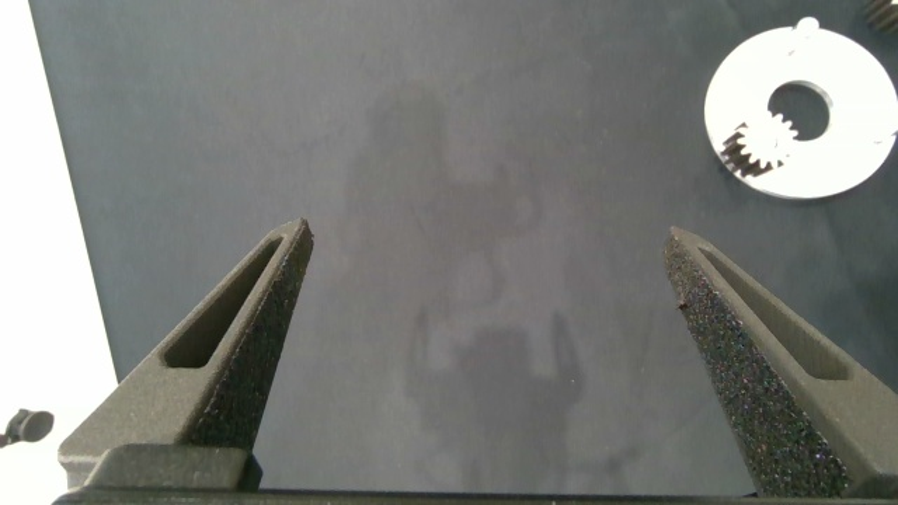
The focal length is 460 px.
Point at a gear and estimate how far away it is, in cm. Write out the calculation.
Pixel: (759, 142)
Opposite edges: (750, 121), (770, 169)
Size in pixels = √((770 − 750)² + (169 − 121)²) = 52 px
Actual size ≈ 3.8 cm
Depth = focal length × actual size ÷ size in pixels = 460 × 3.8 ÷ 52 = 33.6 cm
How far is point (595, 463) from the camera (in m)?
0.341
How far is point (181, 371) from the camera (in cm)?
7.4
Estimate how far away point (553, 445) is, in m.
0.345
